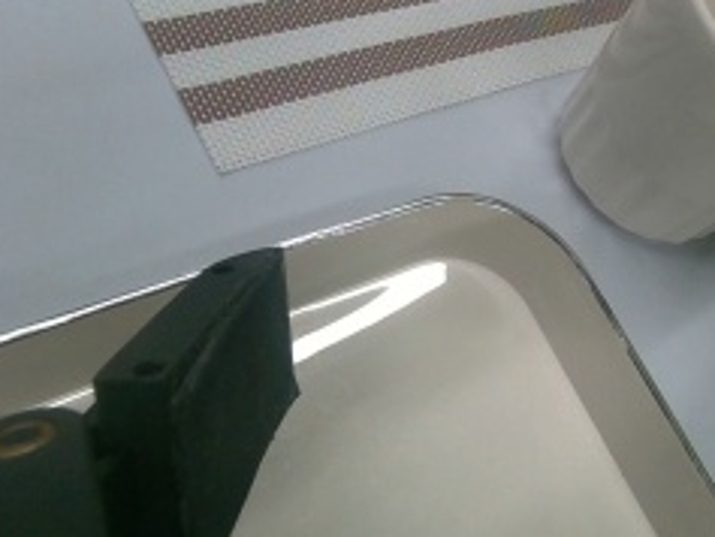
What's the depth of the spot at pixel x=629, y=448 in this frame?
I'd estimate 14.8 cm.
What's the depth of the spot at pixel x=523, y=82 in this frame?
I'd estimate 19.9 cm.
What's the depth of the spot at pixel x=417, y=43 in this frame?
I'd estimate 19.5 cm.
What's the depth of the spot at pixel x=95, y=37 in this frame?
I'd estimate 17.3 cm.
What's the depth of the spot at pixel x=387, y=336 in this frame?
I'd estimate 15.5 cm.
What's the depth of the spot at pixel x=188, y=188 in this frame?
I'd estimate 16.2 cm.
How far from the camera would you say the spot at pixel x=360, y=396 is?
14.9 cm from the camera.
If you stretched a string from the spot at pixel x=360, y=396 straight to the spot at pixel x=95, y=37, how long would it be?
It comes to 11.2 cm.
